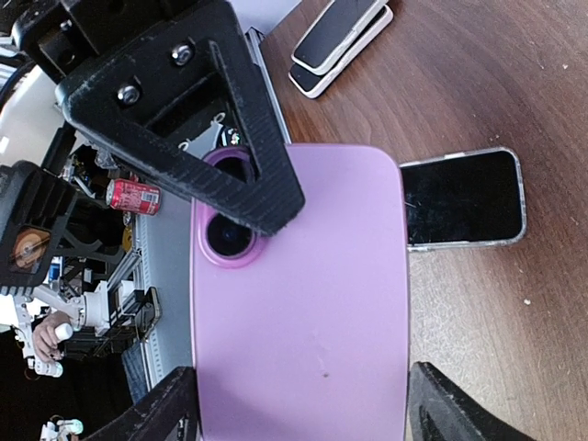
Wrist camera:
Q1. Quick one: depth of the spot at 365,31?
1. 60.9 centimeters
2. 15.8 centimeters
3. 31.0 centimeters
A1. 3

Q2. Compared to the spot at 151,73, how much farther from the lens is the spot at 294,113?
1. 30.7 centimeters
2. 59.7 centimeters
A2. 1

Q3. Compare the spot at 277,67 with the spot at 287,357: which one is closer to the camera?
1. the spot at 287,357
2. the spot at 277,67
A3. 1

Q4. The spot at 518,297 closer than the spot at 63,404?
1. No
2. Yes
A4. 2

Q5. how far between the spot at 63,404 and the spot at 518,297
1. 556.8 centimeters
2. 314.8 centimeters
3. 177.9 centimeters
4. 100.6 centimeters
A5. 4

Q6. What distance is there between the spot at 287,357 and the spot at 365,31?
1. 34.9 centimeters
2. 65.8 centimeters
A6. 1

